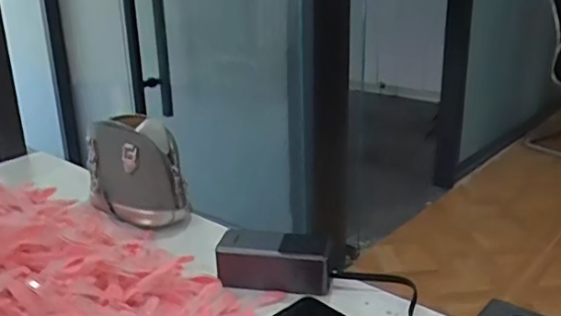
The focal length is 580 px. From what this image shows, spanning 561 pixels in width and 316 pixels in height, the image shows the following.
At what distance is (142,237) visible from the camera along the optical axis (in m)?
0.748

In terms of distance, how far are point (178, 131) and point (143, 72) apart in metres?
0.384

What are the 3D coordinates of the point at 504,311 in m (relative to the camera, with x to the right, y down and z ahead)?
(0.204, 0.141, 0.526)

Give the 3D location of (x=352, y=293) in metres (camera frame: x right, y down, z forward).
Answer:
(0.081, 0.152, 0.646)

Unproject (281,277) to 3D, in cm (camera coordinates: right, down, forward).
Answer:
(0.2, 13.4, 64.4)

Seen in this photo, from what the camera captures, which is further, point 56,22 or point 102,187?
point 56,22

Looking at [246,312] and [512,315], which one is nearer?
[512,315]

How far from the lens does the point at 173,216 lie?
77.2 cm

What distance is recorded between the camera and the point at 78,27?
233.0 cm

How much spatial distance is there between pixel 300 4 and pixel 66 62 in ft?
5.141

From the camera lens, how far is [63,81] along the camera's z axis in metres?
2.604

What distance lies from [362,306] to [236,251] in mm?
149

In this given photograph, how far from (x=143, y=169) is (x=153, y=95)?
1.398 meters

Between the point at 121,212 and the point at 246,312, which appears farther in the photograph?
the point at 121,212

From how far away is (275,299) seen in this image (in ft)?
2.093

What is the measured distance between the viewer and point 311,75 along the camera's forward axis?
1.470 m

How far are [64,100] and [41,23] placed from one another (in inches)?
14.10

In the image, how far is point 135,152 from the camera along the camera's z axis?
2.506 ft

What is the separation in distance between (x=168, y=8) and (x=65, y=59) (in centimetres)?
83.4

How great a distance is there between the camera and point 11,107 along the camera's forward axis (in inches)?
41.35

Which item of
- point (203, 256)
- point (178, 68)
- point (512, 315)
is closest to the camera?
point (512, 315)

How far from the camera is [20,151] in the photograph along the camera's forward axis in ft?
3.568

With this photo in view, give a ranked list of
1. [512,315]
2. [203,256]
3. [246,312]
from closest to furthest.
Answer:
1. [512,315]
2. [246,312]
3. [203,256]
